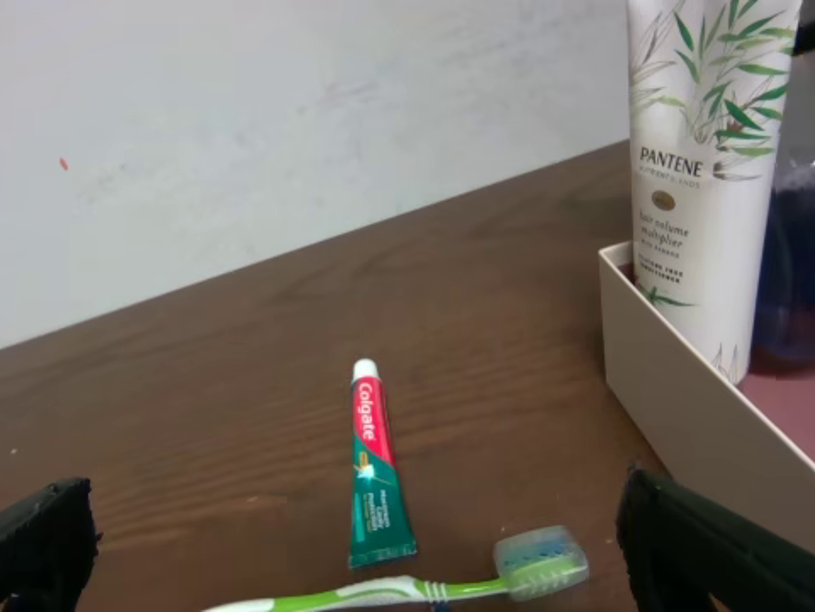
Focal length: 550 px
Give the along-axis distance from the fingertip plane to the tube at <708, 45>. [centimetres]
15 centimetres
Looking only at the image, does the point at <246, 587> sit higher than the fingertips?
no
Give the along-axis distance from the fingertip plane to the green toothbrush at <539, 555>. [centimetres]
10 centimetres
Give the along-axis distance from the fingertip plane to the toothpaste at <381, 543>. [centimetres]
12 centimetres
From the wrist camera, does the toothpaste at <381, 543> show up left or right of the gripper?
right
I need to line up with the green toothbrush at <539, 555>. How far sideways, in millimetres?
85 millimetres to the right
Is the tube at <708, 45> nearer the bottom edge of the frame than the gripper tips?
no
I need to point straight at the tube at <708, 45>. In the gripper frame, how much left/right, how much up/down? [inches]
5 inches to the right and 3 inches up
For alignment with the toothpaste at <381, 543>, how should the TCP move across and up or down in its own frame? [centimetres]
2 centimetres to the right and 15 centimetres down
